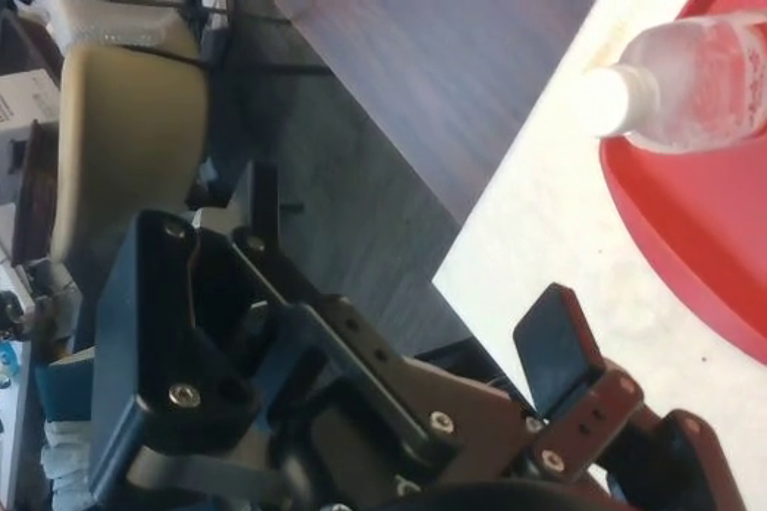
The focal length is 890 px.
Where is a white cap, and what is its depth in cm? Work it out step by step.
Pixel: (617, 96)
Edge pixels: (579, 100), (657, 100)
Apparent size = 657 - 579 = 78 px
Real size ~ 3.4 cm
Depth = focal length * real size / apparent size = 890 * 3.4 / 78 = 38.8 cm
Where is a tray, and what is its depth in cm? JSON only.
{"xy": [694, 219], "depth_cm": 63.6}
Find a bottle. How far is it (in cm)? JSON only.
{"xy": [683, 91], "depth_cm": 42.1}
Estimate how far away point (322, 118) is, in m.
2.256
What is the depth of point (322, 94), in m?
2.232
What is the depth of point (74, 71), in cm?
173.7
